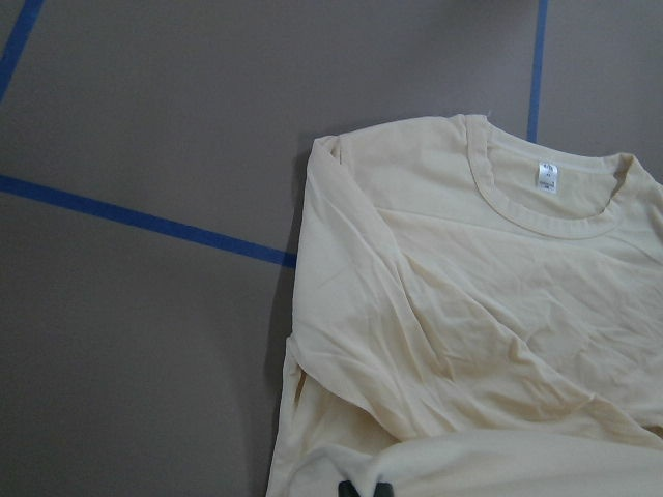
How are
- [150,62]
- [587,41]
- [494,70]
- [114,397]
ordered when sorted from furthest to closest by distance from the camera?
1. [587,41]
2. [494,70]
3. [150,62]
4. [114,397]

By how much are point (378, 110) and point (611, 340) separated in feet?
0.904

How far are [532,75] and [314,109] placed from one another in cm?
22.2

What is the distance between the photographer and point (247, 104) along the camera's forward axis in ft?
1.158

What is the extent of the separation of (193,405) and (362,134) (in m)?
0.229

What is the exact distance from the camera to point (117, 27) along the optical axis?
335 millimetres

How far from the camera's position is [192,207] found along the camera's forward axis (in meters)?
0.326

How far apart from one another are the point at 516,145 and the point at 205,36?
0.887 feet

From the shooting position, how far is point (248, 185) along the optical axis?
1.119 ft

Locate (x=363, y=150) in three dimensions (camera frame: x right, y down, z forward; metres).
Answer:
(0.024, -0.078, 0.371)

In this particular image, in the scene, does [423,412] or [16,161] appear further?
[423,412]

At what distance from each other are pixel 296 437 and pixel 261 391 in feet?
0.124

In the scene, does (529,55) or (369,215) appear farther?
(529,55)

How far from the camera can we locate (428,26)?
1.377 feet

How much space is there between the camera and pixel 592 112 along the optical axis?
0.462m

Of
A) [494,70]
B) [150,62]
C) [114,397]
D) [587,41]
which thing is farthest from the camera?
[587,41]

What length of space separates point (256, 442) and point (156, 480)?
0.062 metres

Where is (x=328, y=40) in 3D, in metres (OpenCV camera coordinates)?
(-0.002, -0.168, 0.385)

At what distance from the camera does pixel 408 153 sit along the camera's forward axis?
385 millimetres

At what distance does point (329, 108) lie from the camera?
1.227ft

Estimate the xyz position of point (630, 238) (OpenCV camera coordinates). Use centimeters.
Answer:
(27.2, -1.2, 43.8)

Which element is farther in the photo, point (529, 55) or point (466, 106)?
point (529, 55)

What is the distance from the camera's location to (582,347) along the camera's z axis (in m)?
0.397
